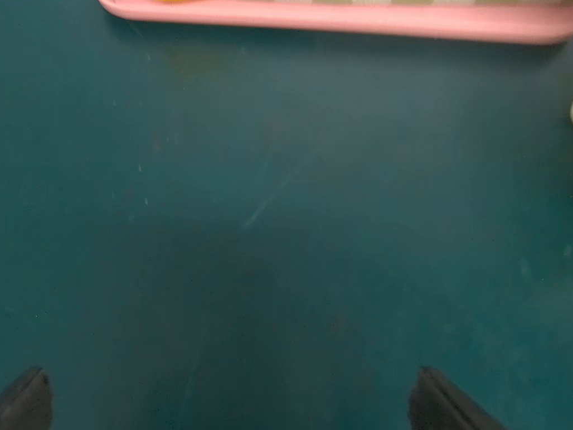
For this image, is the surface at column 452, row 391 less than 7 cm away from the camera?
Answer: no
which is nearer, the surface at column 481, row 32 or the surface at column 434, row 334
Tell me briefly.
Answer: Closer: the surface at column 434, row 334
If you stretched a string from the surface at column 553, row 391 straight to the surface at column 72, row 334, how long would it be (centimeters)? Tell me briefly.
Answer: Just about 19.5 cm.
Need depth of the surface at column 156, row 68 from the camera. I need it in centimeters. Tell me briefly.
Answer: Roughly 21.2 cm.
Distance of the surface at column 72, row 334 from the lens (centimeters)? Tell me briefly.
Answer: Looks like 15.6 cm.
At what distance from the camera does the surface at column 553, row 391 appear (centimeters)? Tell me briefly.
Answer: I'd say 16.5 cm.
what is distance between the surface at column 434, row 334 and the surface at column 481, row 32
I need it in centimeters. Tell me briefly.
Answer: Roughly 15.9 cm.
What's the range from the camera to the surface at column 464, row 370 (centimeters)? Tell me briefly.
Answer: 16.5 cm from the camera.
